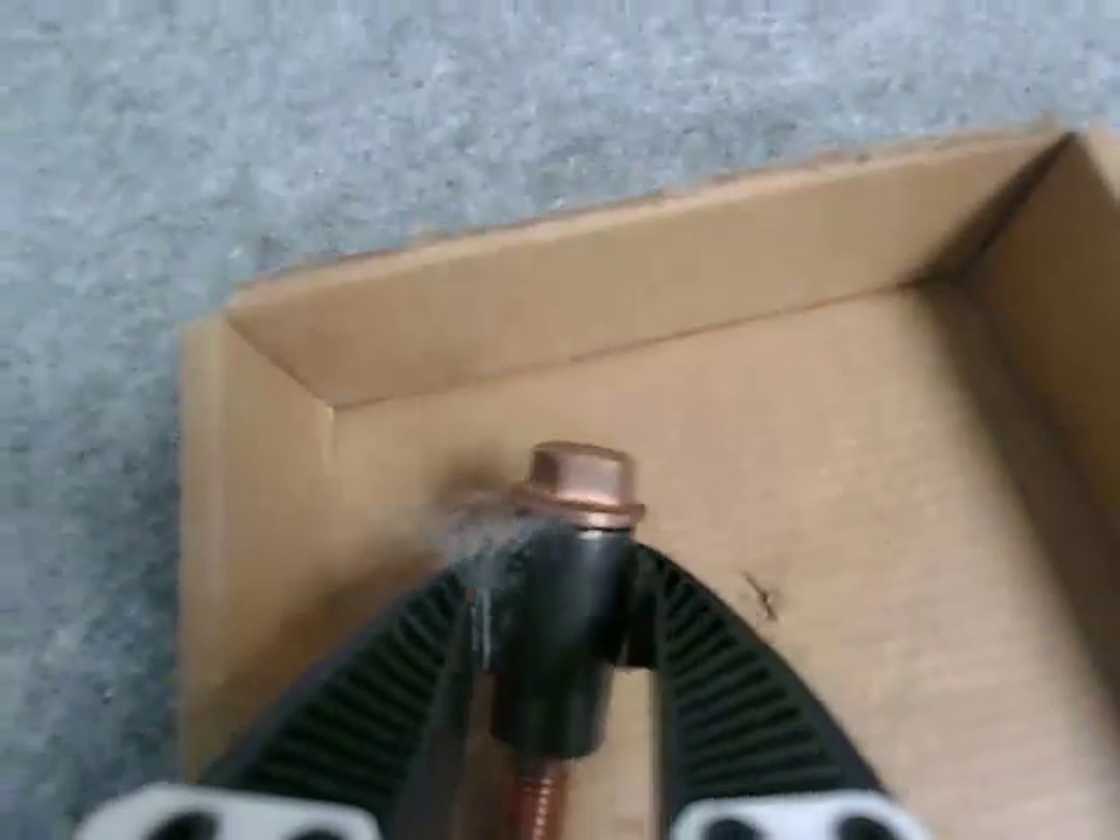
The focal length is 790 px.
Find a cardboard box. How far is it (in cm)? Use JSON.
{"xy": [849, 359], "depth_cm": 16.1}
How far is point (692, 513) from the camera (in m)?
0.149
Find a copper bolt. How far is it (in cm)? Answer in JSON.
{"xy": [581, 482], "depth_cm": 11.7}
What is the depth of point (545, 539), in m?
0.115
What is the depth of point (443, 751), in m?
0.092
